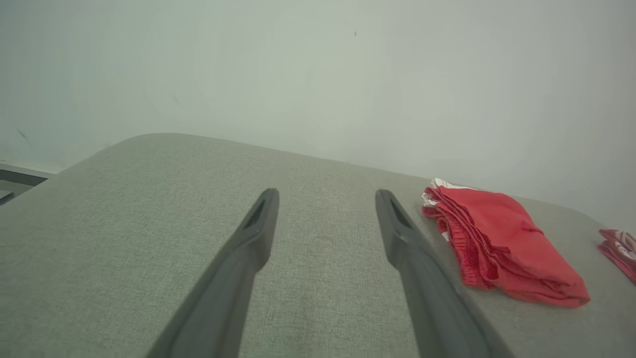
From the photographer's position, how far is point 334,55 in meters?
0.552

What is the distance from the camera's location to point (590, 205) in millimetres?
749

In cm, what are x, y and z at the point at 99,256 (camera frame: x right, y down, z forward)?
(-19.6, 7.7, 20.7)

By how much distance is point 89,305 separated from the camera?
0.174 metres

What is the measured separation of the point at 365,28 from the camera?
0.528 metres

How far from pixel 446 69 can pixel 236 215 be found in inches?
22.32

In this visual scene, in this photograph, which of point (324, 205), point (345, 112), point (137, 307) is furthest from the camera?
point (345, 112)

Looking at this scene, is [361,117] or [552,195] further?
[552,195]

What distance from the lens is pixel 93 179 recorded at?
299mm

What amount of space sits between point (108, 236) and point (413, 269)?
11.02 inches

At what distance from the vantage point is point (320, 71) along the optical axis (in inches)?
22.30

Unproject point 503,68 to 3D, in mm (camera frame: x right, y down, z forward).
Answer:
(437, -241, 566)

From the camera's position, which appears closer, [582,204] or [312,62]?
[312,62]

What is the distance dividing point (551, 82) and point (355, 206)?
64.0cm

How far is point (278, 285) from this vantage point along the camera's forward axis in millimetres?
214

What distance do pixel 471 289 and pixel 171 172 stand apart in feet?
1.282

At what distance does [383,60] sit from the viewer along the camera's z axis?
558mm

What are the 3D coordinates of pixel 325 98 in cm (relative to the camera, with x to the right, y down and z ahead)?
(1.5, -17.6, 59.3)

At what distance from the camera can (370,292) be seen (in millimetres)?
223

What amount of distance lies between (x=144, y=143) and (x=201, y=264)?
0.295m

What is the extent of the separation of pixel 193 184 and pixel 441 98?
57.8 centimetres

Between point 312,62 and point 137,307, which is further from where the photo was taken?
point 312,62

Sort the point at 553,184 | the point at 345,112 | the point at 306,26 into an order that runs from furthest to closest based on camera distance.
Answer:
the point at 553,184 → the point at 345,112 → the point at 306,26
